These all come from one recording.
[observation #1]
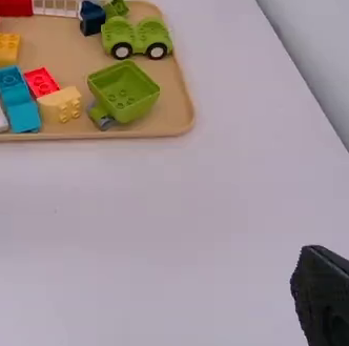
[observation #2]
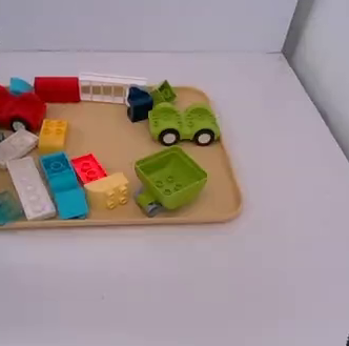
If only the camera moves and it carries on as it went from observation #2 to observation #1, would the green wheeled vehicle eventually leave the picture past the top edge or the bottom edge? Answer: The top edge.
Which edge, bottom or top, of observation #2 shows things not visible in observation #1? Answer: Top.
